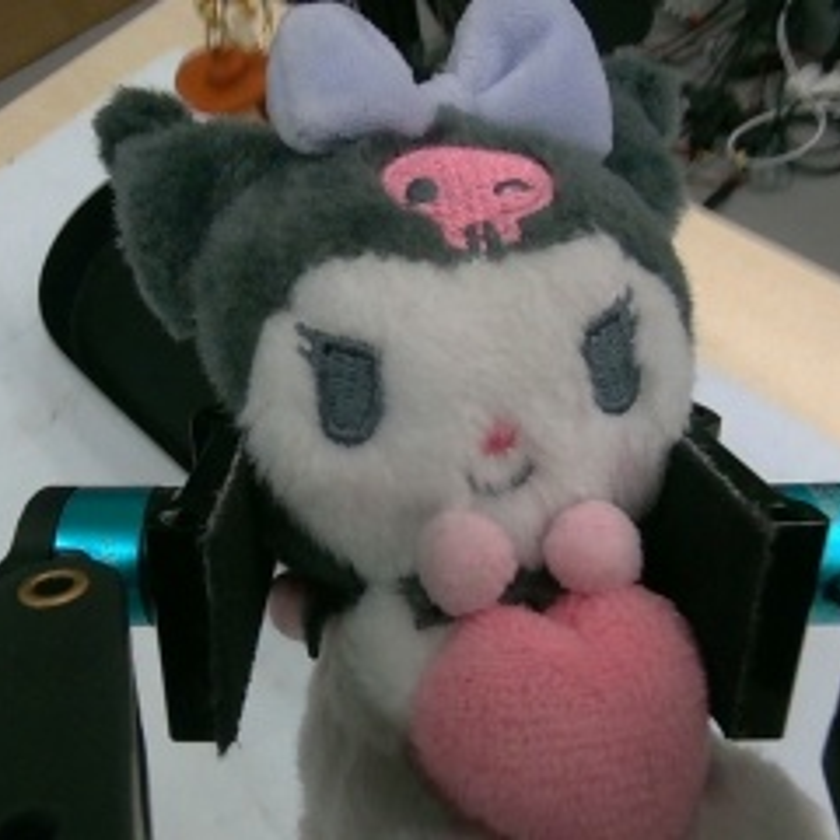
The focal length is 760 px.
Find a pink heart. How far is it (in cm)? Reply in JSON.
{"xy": [561, 701], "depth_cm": 6.9}
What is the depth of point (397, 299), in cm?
7.7
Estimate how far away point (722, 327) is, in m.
0.342
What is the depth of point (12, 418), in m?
0.369
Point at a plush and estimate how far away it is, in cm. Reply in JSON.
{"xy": [400, 253], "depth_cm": 7.8}
